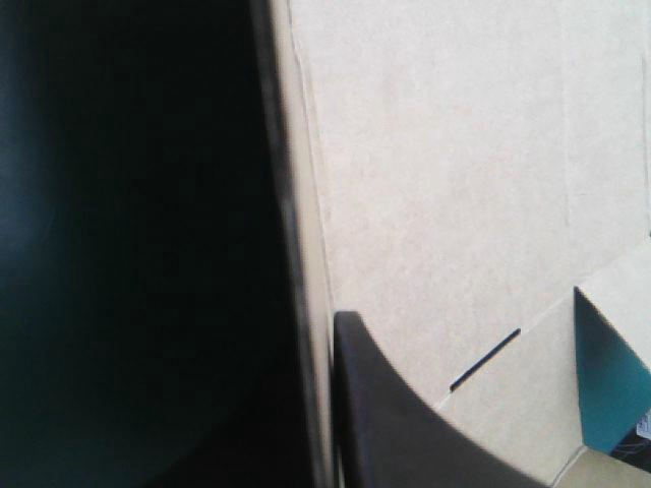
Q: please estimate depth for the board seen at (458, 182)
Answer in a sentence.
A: The board seen at (458, 182) sits 221 mm from the camera.
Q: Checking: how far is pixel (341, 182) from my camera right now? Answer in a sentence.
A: The range from the camera to pixel (341, 182) is 180 mm.
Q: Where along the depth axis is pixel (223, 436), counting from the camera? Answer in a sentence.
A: The camera sees pixel (223, 436) at a depth of 71 mm.
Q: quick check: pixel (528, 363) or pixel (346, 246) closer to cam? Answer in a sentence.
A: Out of pixel (528, 363) and pixel (346, 246), closest to the camera is pixel (346, 246).
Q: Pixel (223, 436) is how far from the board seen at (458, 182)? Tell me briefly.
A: Straight-line distance, the board seen at (458, 182) to pixel (223, 436): 174 mm.
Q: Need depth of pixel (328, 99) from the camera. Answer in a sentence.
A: Seen from the camera, pixel (328, 99) lies at a depth of 173 mm.
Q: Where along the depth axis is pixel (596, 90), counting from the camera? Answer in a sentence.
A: In this image, the depth of pixel (596, 90) is roughly 294 mm.
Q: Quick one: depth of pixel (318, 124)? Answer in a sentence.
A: Pixel (318, 124) has a depth from the camera of 172 mm.
